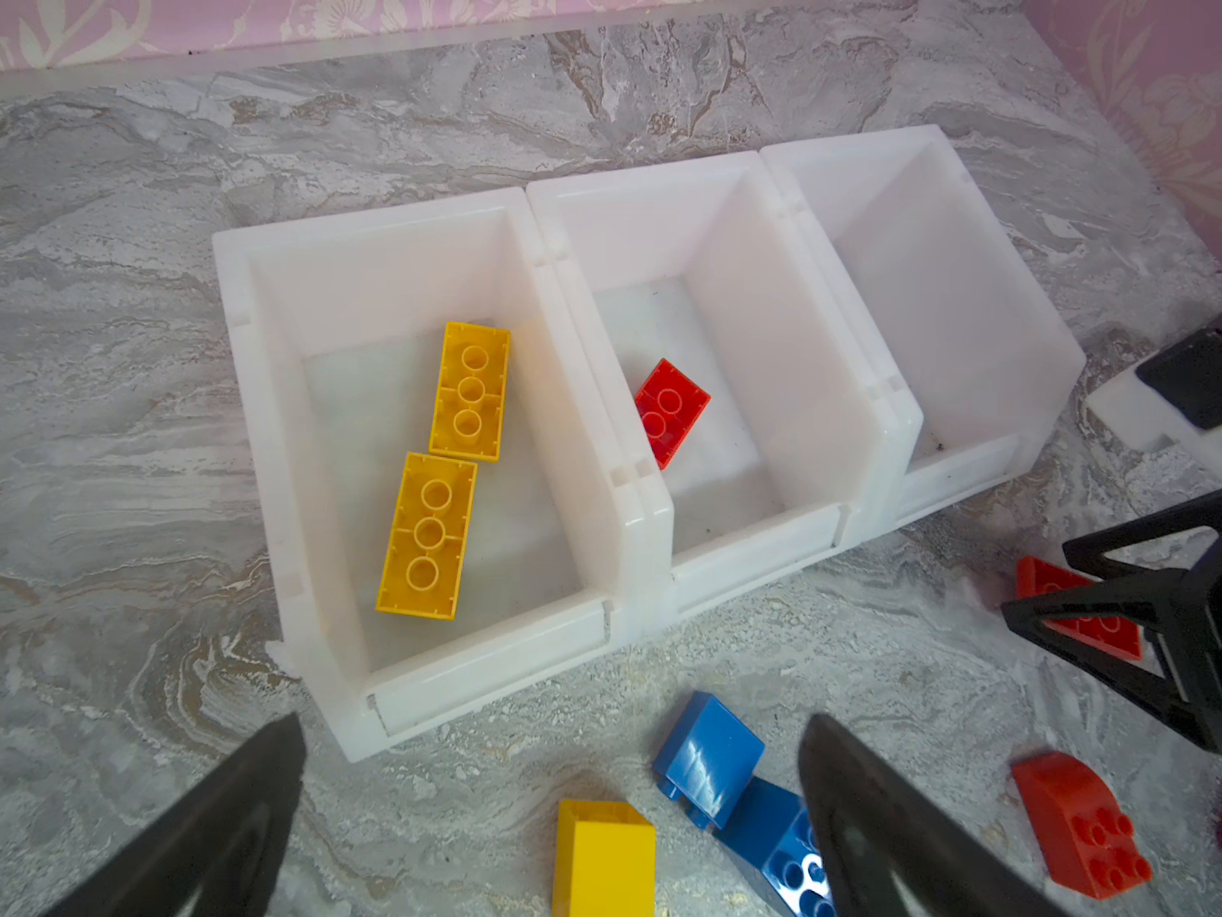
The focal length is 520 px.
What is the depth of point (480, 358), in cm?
25.6
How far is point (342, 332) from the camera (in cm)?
24.7
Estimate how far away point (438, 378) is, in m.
0.267
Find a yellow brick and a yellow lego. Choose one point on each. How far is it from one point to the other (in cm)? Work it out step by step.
Yellow brick: pixel (477, 348), depth: about 25.2 cm
Yellow lego: pixel (421, 562), depth: about 21.8 cm
Difference across the image: about 9.2 cm
Depth difference = 25.2 - 21.8 = 3.4 cm
Distance = sqrt(difference across the image^2 + depth difference^2) = sqrt(9.2^2 + 3.4^2) = 9.8 cm
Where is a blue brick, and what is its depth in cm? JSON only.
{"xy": [712, 753], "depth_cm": 22.4}
